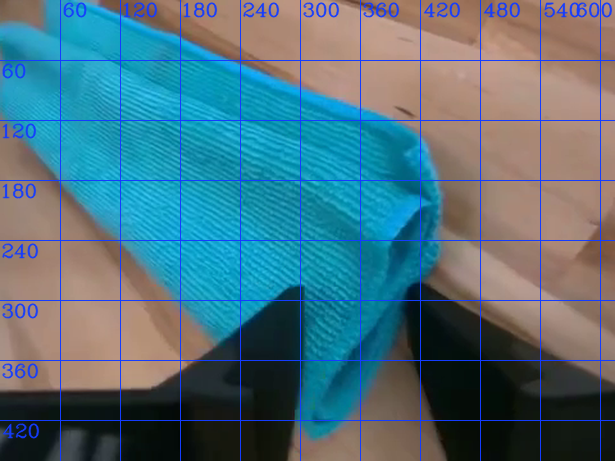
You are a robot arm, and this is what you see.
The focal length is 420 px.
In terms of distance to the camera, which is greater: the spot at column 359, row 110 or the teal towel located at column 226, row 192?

the teal towel located at column 226, row 192

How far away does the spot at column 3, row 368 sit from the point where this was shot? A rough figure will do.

about 232 mm

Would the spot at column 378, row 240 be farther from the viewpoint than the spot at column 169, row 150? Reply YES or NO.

NO

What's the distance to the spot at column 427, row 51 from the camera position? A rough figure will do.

about 103 mm

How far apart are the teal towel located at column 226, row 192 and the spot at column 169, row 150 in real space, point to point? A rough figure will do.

about 30 mm

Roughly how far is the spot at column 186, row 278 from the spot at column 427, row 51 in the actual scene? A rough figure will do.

about 94 mm

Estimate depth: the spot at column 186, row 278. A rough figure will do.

about 129 mm

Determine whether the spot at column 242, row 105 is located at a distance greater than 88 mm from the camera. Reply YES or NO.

YES

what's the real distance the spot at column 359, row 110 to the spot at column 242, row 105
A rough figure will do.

about 41 mm

